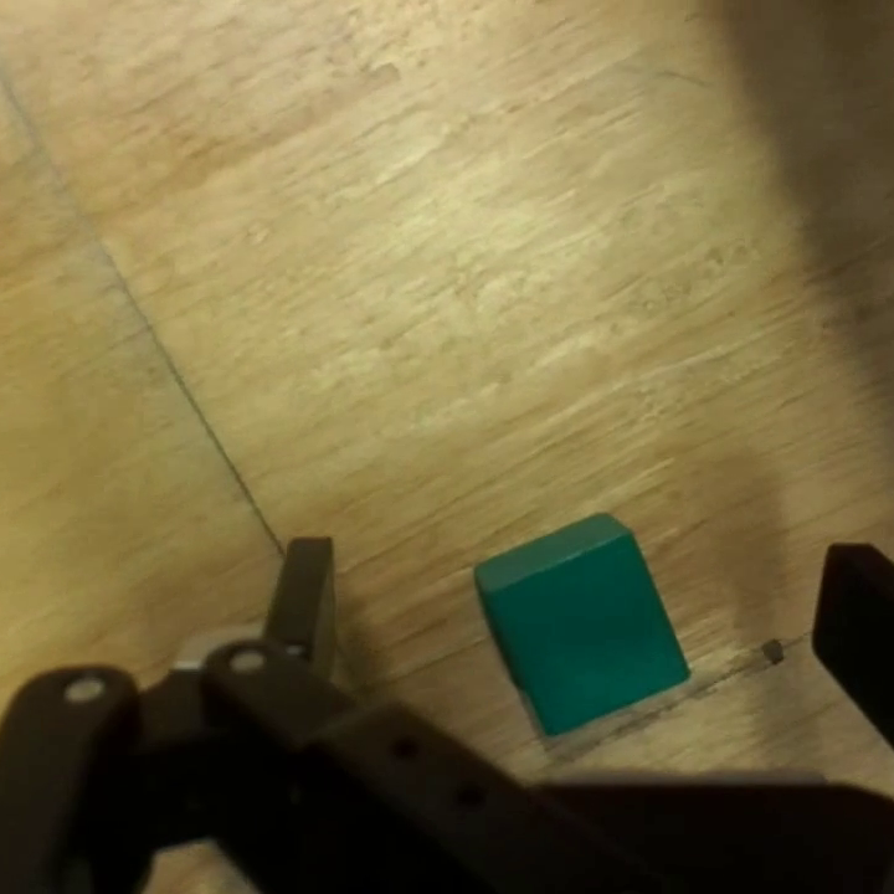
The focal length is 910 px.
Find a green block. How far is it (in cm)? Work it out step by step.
Pixel: (585, 637)
Edge pixels: (503, 655), (656, 591)
Size in the image = √((656 − 503)² + (655 − 591)²) = 166 px
Real size ≈ 3.3 cm
Distance = focal length × real size ÷ size in the image = 910 × 3.3 ÷ 166 = 18.1 cm
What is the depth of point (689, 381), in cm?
20.0
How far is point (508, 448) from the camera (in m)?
0.20
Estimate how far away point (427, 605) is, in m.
0.20
